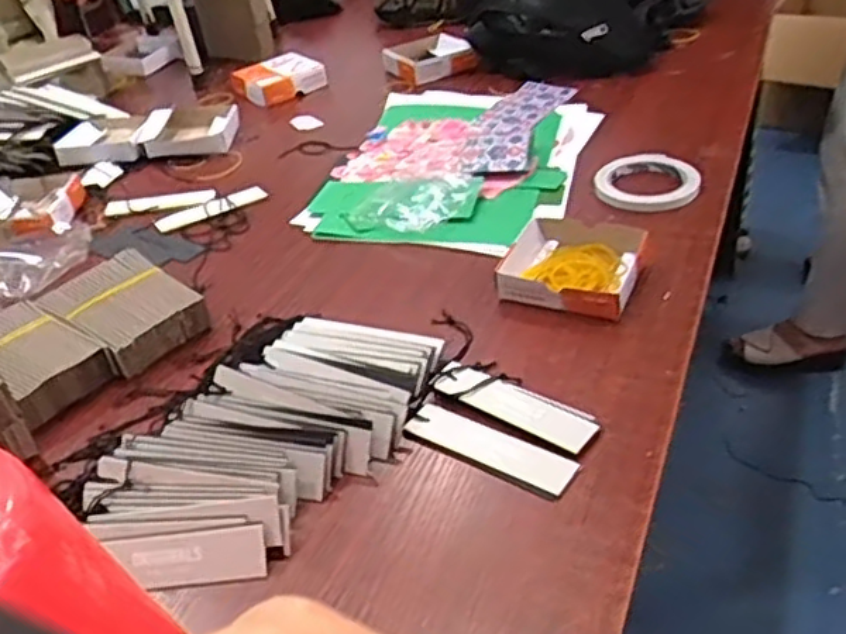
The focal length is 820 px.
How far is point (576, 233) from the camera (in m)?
0.724
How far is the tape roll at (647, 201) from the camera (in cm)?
87.3
